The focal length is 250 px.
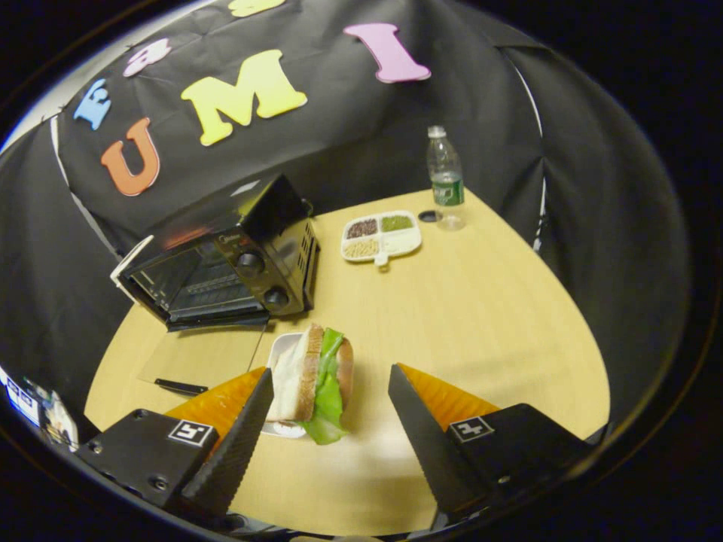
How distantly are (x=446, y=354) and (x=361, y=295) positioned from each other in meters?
0.179

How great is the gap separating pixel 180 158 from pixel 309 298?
704 mm

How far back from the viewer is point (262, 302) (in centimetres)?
35.6

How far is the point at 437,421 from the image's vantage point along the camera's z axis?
80 millimetres

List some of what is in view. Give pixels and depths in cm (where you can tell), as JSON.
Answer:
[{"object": "small white plate", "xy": [279, 348]}, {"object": "sandwich", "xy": [314, 384], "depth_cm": 17.5}]

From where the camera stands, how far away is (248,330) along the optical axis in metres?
0.395

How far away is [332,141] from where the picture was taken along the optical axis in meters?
0.588

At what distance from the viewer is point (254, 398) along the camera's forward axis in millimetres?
96

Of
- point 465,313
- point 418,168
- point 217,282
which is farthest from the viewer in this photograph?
point 418,168

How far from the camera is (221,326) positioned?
42.4 cm

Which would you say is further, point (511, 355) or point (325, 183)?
point (325, 183)

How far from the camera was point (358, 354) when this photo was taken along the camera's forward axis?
315 millimetres

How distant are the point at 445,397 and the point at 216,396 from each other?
114 mm

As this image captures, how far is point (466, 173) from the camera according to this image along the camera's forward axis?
65.4 centimetres

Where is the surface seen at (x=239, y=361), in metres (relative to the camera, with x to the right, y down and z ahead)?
(-0.200, 0.175, 0.343)

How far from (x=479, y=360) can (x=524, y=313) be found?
106 millimetres

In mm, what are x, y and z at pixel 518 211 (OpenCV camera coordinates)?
(597, -247, 737)

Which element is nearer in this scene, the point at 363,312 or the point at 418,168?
the point at 363,312
